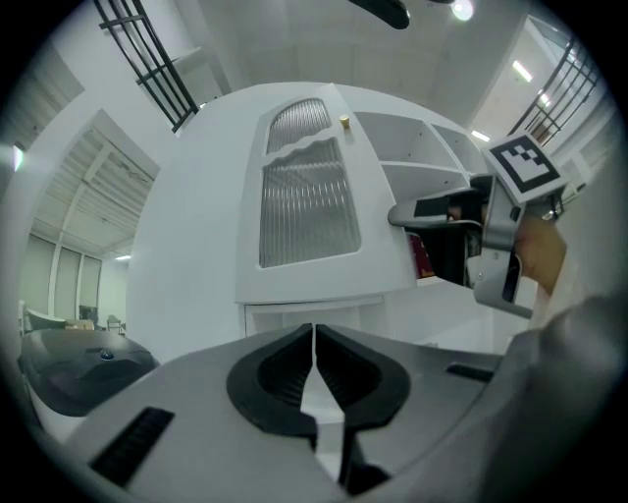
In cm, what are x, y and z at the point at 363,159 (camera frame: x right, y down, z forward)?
(8.9, -16.1, 23.1)

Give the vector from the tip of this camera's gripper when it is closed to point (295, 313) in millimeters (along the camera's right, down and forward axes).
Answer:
(-68, 167, 381)

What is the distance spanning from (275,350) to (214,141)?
4.359 feet

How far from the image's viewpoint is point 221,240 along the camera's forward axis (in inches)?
22.57

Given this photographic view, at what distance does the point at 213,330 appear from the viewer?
47.8cm

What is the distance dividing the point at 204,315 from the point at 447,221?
0.75m

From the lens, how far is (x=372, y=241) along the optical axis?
19.5cm

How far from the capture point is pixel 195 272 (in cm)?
54.4

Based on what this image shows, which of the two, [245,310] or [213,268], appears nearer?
[245,310]

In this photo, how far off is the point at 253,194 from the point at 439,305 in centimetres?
74.2

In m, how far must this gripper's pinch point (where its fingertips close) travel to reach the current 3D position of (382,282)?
0.11

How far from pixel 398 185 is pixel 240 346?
560 millimetres

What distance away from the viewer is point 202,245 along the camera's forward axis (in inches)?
22.68

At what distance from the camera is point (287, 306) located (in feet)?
0.89

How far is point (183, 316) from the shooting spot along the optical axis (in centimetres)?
49.7

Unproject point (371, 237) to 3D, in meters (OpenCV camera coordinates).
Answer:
(0.080, -0.019, 0.197)

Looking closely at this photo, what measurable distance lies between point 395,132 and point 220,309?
1.06m

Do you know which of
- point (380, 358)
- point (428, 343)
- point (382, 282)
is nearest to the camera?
point (380, 358)

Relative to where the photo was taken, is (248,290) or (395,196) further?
(395,196)

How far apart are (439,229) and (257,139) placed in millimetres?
506

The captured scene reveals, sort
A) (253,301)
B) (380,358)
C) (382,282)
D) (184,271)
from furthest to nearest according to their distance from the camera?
(184,271)
(253,301)
(382,282)
(380,358)

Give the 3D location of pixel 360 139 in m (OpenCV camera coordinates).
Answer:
(0.093, -0.218, 0.245)

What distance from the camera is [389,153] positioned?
0.63m

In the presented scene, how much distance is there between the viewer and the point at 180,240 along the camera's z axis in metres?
0.60

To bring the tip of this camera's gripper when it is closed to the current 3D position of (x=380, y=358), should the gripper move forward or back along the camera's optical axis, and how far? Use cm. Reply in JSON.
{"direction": "back", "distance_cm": 5.1}

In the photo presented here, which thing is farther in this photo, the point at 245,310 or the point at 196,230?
the point at 196,230

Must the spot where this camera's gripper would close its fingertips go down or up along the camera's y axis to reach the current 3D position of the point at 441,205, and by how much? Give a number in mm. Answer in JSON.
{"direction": "up", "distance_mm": 97}
